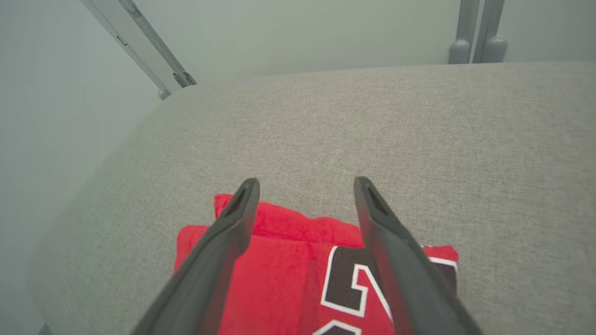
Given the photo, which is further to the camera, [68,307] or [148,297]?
[68,307]

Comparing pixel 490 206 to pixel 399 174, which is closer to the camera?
pixel 490 206

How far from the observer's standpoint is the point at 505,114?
0.223 meters

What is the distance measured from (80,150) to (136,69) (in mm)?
349

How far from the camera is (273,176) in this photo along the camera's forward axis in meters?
0.271

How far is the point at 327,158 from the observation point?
259 millimetres

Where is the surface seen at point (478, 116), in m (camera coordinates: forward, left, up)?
(0.232, -0.179, 0.051)

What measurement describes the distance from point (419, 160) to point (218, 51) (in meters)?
0.834

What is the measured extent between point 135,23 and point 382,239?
112.3 centimetres

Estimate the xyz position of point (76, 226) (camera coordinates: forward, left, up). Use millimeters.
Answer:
(369, 353, -95)

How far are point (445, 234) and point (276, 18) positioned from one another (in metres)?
0.678

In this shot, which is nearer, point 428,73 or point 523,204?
point 523,204

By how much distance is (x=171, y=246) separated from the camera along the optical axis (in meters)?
0.266

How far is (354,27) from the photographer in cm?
58.5

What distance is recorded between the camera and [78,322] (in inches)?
10.61

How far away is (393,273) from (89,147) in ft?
3.130

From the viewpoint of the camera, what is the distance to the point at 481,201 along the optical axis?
182mm

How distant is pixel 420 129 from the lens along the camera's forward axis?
0.242 metres

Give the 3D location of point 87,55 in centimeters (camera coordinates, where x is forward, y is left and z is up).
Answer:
(71.2, 65.7, 34.9)

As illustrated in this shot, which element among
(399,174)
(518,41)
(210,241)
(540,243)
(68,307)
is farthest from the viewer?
(518,41)

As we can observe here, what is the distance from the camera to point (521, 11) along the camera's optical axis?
432 mm

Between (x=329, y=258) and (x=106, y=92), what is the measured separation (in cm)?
94.9

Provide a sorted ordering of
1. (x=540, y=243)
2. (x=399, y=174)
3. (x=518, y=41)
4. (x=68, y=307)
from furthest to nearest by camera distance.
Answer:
(x=518, y=41) > (x=68, y=307) > (x=399, y=174) > (x=540, y=243)
